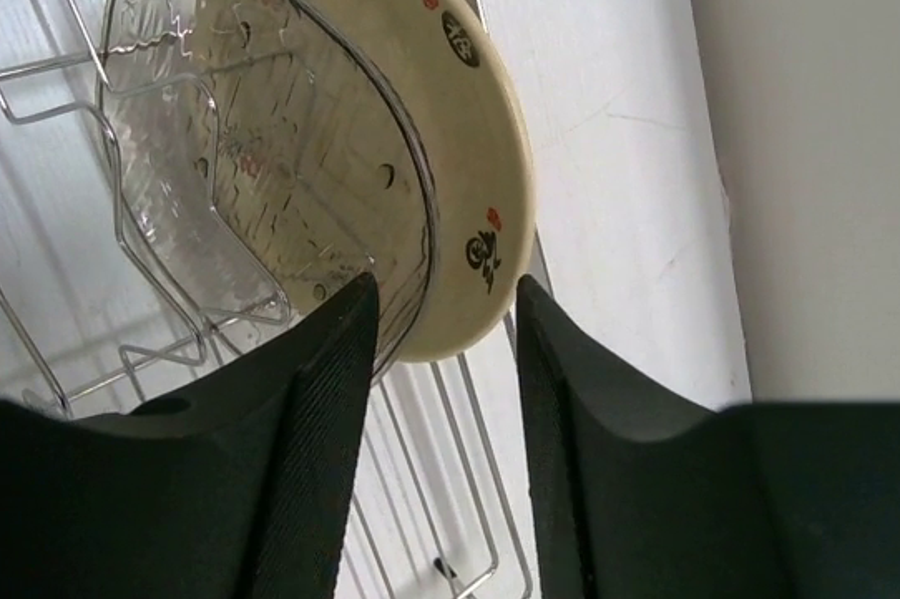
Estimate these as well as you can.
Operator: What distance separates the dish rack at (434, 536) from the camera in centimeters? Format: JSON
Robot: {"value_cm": 35.7}
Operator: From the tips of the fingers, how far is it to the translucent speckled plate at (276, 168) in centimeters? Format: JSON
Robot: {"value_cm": 11.0}
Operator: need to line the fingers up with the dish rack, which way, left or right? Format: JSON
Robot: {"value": "left"}
